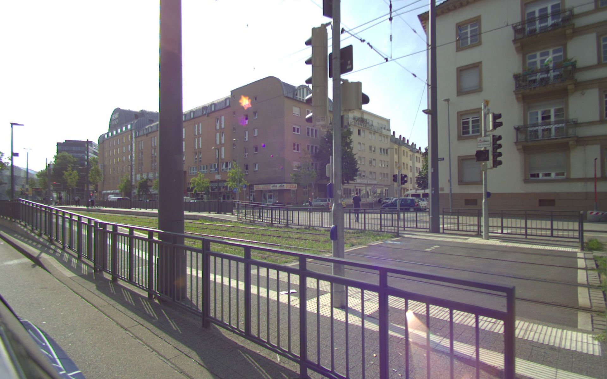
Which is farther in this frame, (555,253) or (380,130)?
(380,130)

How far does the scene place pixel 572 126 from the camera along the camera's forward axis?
18.5m

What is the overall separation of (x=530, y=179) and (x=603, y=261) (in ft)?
50.8

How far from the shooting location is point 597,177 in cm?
1729

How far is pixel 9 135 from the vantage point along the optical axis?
50.1 ft

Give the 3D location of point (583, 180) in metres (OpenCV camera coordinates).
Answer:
(16.45, -0.46, 18.22)

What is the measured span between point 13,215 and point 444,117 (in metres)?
25.9

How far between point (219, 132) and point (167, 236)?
159ft

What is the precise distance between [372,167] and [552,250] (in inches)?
2392

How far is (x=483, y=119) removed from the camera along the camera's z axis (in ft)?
71.0

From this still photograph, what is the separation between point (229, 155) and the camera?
55818 mm

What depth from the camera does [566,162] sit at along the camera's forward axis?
18.9 metres

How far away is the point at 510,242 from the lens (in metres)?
9.50

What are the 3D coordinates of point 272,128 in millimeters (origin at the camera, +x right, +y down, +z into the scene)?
(-4015, -8789, 47499)

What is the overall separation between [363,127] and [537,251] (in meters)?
59.1

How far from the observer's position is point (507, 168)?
20.7 m

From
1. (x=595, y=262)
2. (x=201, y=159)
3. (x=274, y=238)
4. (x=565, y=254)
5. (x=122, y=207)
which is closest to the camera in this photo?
(x=595, y=262)

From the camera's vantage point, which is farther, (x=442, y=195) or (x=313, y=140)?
(x=313, y=140)

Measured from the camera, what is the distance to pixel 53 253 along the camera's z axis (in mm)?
7602

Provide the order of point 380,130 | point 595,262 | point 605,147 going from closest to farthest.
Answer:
point 595,262
point 605,147
point 380,130

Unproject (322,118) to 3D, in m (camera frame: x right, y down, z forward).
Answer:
(0.32, -0.91, 4.23)

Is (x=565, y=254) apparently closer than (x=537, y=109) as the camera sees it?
Yes

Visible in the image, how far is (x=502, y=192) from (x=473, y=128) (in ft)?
15.6
